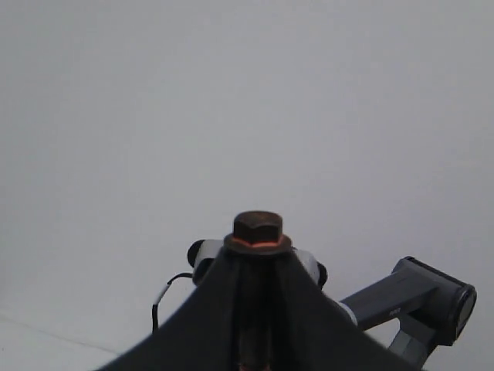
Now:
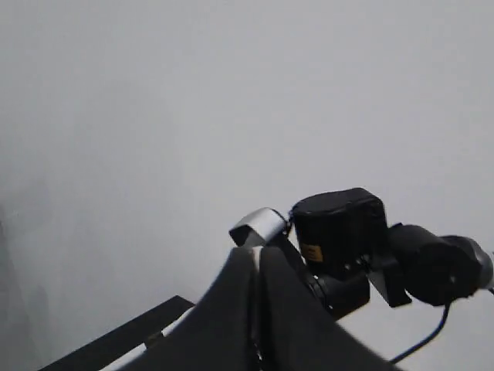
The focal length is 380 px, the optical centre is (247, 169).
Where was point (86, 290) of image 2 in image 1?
out of view
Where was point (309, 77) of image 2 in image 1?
[141, 47]
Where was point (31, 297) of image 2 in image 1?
out of view
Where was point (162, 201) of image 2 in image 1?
out of view
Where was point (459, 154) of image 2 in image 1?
[280, 147]
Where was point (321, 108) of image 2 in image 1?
[153, 84]
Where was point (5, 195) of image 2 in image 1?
out of view
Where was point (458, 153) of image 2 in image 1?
[280, 145]
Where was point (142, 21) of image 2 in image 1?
out of view
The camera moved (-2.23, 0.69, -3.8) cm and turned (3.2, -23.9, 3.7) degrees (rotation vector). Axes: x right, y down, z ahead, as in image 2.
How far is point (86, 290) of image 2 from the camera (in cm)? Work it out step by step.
Same point in image 1: out of view, so can't triangulate
Depth by eye ≈ 99.8 cm
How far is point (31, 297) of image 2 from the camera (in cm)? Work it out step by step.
Same point in image 1: out of view, so can't triangulate
Depth by eye ≈ 115.0 cm
